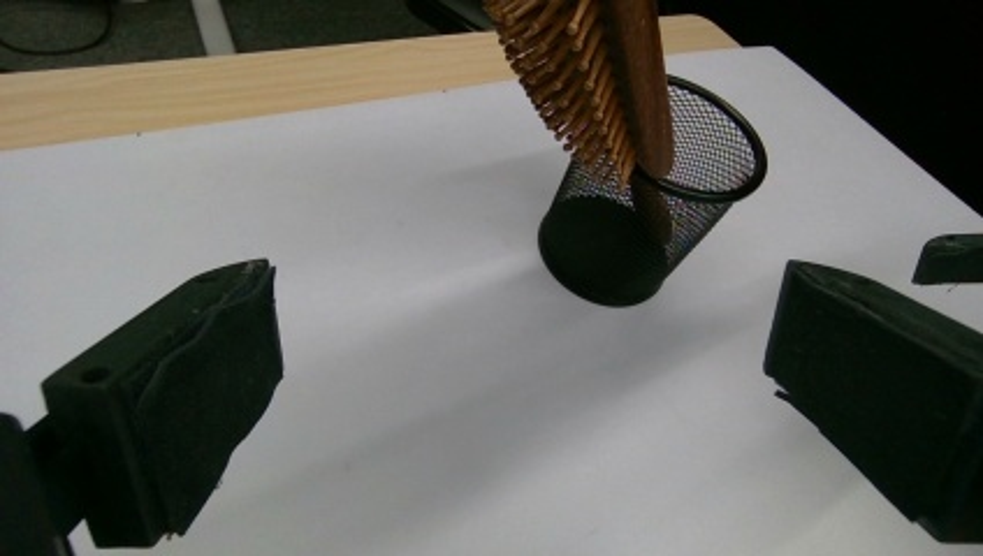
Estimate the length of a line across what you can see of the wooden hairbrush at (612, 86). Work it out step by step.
Actual span ≈ 4.3 cm
Edges: (530, 96), (666, 81)
Span in the image = √((666 − 530)² + (96 − 81)²) = 137 px
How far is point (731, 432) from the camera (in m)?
0.27
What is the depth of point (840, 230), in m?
0.38
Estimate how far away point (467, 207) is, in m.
0.32
